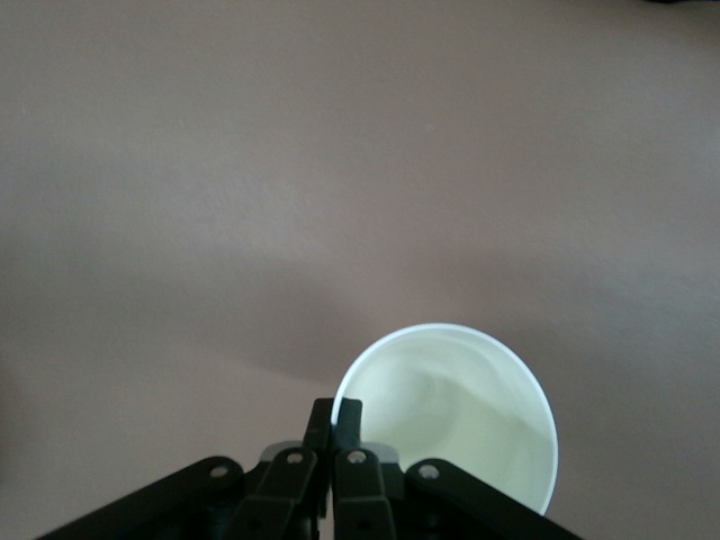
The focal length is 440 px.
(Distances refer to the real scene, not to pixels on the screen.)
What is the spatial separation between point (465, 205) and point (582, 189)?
78 mm

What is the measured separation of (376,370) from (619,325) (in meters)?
0.189

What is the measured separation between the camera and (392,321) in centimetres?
30.7

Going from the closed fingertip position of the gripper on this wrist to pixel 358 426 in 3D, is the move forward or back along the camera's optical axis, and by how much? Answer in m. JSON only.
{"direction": "back", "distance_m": 0.023}

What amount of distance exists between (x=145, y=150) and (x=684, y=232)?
1.237 feet

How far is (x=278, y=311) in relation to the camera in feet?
1.029

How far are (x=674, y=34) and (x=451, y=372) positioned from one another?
269 millimetres

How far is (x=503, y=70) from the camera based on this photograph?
289 millimetres

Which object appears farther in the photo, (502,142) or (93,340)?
(93,340)

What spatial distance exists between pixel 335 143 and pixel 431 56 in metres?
0.086

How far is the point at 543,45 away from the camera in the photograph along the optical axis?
0.938 ft

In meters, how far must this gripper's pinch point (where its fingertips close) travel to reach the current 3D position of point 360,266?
0.158

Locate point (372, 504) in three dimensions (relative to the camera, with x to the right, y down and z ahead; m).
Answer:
(0.002, 0.048, 0.091)

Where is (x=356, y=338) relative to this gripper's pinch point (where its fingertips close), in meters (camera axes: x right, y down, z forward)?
(0.005, -0.017, 0.146)

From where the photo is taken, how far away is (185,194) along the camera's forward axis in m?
0.314

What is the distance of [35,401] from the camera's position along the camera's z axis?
1.101 ft

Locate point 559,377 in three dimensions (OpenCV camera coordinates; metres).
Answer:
(0.135, 0.071, 0.299)

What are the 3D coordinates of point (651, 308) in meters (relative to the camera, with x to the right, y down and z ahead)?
(0.194, 0.023, 0.291)

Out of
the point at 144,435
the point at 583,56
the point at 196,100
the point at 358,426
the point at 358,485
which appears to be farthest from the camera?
the point at 144,435

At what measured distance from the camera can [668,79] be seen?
0.281 metres

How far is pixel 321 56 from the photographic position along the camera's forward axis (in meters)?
0.299

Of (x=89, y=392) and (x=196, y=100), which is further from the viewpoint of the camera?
(x=89, y=392)

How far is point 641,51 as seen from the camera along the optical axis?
0.281 m

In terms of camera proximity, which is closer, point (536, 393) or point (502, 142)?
point (536, 393)

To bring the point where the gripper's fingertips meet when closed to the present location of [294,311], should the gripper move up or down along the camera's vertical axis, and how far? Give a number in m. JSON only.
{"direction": "up", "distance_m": 0.036}

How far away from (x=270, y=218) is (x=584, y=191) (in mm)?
215

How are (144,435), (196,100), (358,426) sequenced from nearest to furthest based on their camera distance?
(358,426), (196,100), (144,435)
